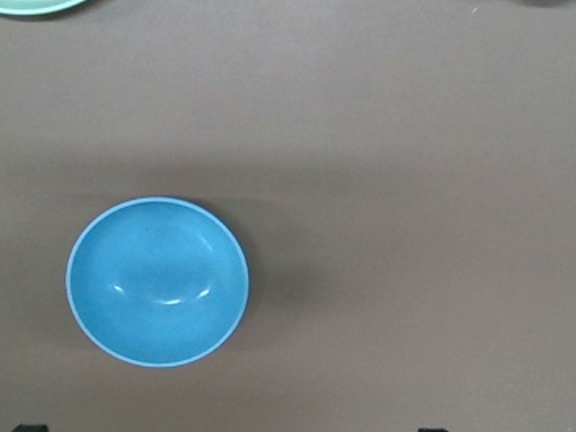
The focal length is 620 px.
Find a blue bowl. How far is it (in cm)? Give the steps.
Pixel: (159, 272)
Edges: (66, 281), (247, 281)
Apparent size = 247 − 66 = 181 px
Actual size ≈ 13.4 cm
Depth = focal length × actual size ÷ apparent size = 620 × 13.4 ÷ 181 = 45.9 cm
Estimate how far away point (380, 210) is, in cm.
51.5
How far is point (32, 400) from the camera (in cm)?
53.6
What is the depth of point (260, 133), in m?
0.49
